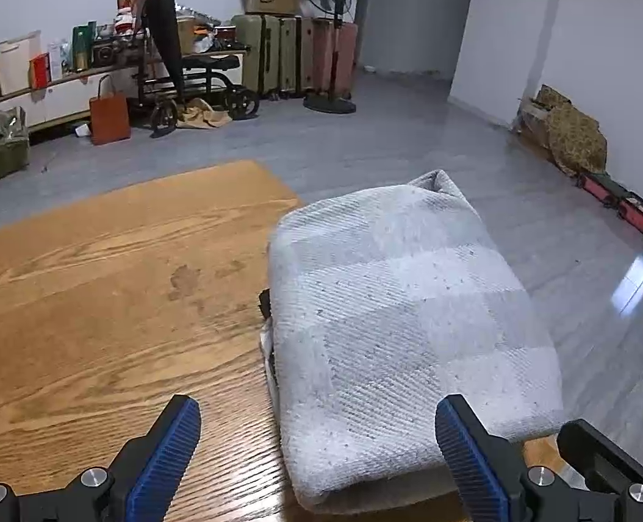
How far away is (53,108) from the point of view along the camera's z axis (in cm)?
187.0

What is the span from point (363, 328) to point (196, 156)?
1889 millimetres

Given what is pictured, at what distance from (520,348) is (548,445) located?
181 mm

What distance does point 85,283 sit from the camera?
17.17 inches

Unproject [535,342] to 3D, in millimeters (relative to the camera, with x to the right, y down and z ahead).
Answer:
(174, 62, 265)

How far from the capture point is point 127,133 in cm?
204.9

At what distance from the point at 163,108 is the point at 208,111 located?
32.8 centimetres

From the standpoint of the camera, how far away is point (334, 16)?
271.6cm

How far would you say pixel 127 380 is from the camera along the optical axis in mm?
335

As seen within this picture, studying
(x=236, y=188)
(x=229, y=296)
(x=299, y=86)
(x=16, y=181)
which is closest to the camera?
(x=229, y=296)

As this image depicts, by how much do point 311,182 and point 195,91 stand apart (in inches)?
49.59

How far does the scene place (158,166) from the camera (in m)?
1.772

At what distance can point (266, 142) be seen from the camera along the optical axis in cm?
214.1

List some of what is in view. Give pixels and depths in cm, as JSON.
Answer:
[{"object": "grey checked garment", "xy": [407, 333], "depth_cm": 25.6}, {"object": "wheeled walker", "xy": [187, 64], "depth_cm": 213.7}, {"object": "wooden table", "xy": [47, 322], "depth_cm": 37.2}]

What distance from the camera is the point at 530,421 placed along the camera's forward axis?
0.715ft

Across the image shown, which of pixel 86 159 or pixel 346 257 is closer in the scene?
pixel 346 257

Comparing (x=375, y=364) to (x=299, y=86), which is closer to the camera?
(x=375, y=364)

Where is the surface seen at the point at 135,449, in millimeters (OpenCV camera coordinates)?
(-53, 52, 87)
